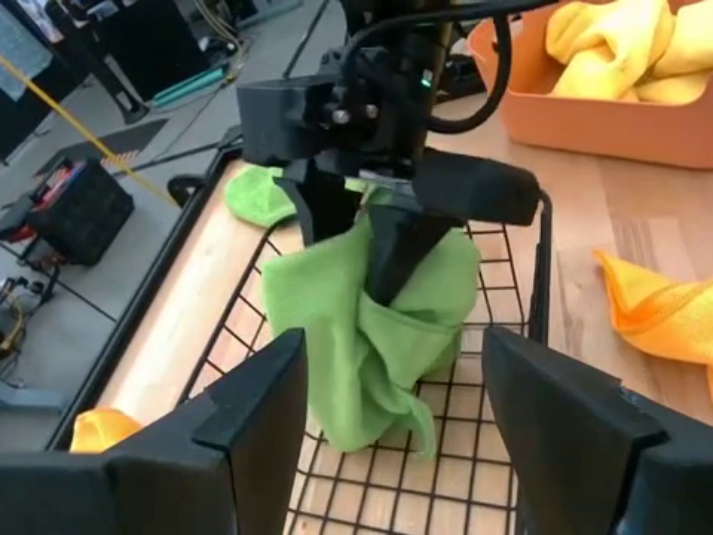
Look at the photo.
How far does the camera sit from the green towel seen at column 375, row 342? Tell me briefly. Maybe 28.7 centimeters.
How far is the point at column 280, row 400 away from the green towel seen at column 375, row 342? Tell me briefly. Somewhere around 20.9 centimeters.
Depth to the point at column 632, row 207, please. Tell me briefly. Approximately 44.3 centimeters.
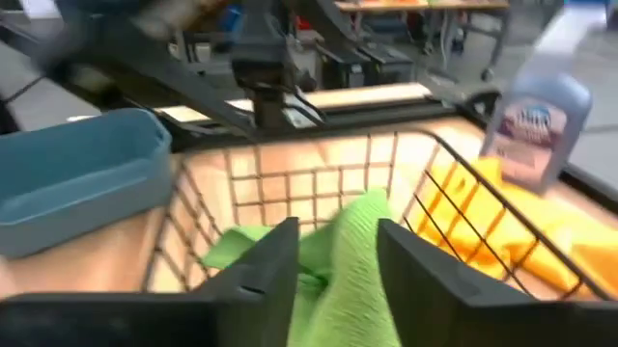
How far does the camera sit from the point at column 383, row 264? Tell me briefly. Maybe 9.4 centimeters.
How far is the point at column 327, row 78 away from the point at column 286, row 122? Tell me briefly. Somewhere around 182.9 centimeters.
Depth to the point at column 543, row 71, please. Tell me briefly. Approximately 35.1 centimeters.
